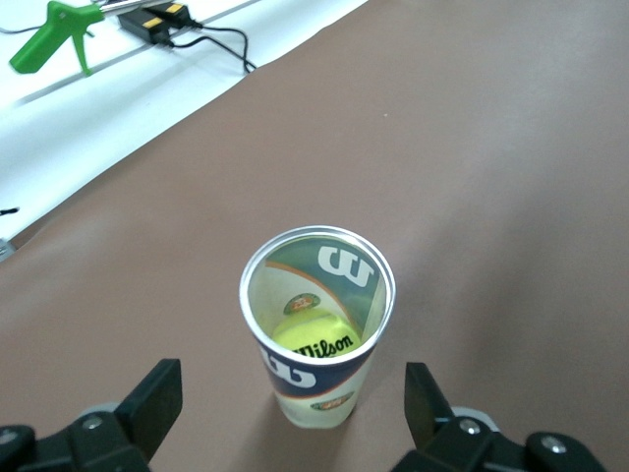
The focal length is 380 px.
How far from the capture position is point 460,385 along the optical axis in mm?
359

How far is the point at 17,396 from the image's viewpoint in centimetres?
35.3

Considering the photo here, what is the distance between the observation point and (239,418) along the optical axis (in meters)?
0.343

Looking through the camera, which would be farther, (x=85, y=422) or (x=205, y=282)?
(x=205, y=282)

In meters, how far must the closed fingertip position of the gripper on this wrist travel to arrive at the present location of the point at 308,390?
0.051

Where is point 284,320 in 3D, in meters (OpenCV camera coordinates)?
(-0.023, 0.056, 0.266)

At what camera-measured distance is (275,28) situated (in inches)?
29.09

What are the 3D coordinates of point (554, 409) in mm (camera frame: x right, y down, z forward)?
(218, 155, 346)

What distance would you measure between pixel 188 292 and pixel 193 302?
0.014m

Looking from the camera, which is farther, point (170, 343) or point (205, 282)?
point (205, 282)

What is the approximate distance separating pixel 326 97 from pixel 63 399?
1.709 feet

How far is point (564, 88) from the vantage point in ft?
2.053

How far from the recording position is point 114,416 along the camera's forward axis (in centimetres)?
11.0

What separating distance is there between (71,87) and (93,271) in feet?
1.302

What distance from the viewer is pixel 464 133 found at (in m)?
0.562

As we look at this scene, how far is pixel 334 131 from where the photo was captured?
564 millimetres

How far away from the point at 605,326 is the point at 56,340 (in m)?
0.564

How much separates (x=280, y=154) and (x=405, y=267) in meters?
0.238

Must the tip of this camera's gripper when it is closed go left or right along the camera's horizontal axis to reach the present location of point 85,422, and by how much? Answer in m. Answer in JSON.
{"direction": "left", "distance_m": 0.053}

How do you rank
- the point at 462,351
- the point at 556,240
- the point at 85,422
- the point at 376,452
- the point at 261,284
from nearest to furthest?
the point at 85,422 < the point at 261,284 < the point at 376,452 < the point at 462,351 < the point at 556,240

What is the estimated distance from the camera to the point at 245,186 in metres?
0.502

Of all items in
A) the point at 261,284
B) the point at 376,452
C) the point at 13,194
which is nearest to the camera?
the point at 261,284

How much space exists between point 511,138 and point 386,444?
1.498ft

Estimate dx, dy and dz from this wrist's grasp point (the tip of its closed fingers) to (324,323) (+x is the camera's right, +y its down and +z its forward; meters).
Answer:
(0.015, -0.004, 0.106)

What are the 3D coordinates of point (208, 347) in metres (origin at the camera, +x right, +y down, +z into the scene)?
(-0.109, 0.107, 0.380)

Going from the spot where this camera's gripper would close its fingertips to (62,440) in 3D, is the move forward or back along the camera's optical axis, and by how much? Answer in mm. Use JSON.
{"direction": "back", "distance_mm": 63}

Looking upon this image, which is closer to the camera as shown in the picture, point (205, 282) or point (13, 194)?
point (205, 282)
